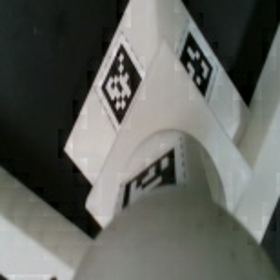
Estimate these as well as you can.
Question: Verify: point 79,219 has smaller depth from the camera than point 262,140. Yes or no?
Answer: no

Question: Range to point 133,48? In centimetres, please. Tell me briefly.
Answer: From where the picture was taken, point 133,48 is about 17 cm away.

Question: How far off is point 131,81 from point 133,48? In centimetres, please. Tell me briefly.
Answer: The actual distance between point 133,48 and point 131,81 is close to 1 cm.

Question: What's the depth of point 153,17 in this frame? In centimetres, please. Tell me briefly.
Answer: The estimated depth of point 153,17 from the camera is 16 cm.

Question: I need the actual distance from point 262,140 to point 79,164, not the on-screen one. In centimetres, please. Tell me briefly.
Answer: From point 262,140 to point 79,164 it is 11 cm.

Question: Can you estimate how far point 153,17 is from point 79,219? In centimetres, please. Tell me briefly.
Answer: Going straight from point 79,219 to point 153,17 covers 9 cm.

